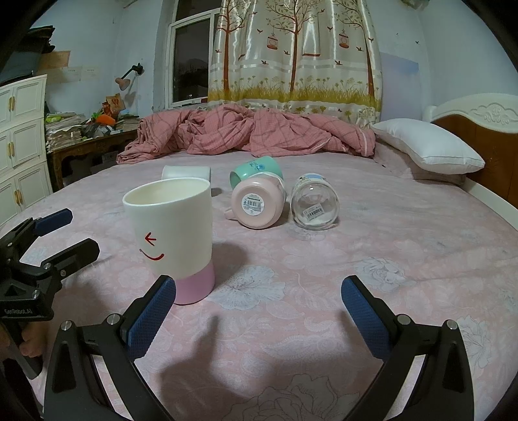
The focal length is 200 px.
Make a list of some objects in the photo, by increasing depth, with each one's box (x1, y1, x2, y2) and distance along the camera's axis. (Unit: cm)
white cup: [123, 177, 214, 304], 12.8 cm
pink mug: [224, 172, 286, 229], 29.5 cm
clear glass jar: [291, 173, 339, 230], 29.7 cm
white cup: [162, 165, 211, 182], 40.4 cm
teal cup: [230, 156, 284, 190], 40.5 cm
pink blanket: [117, 104, 375, 164], 99.1 cm
paper stack: [115, 114, 141, 131], 129.7 cm

